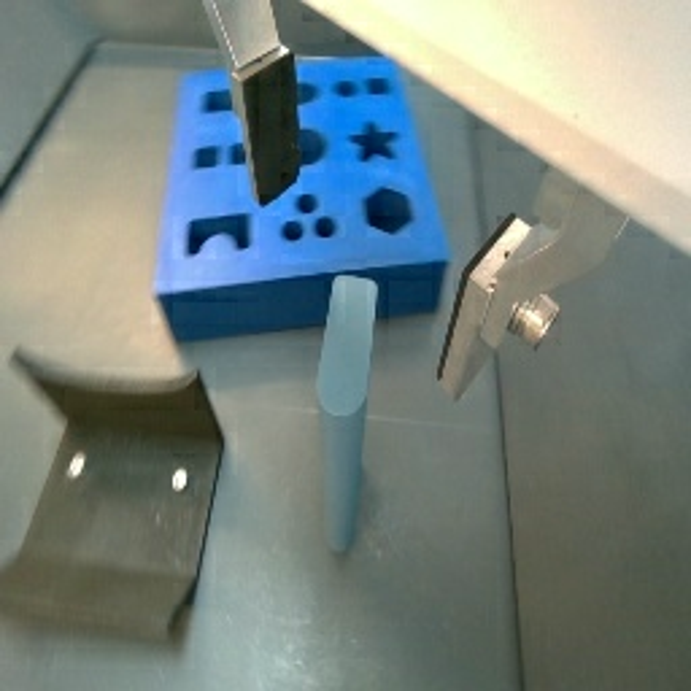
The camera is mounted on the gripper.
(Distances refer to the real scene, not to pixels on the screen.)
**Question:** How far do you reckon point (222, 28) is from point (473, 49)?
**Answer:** Roughly 8.0 cm.

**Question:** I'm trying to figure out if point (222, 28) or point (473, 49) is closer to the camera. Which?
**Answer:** Point (473, 49).

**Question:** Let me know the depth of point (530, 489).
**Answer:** Roughly 28.1 cm.

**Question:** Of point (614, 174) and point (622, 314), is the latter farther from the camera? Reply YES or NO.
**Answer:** YES.

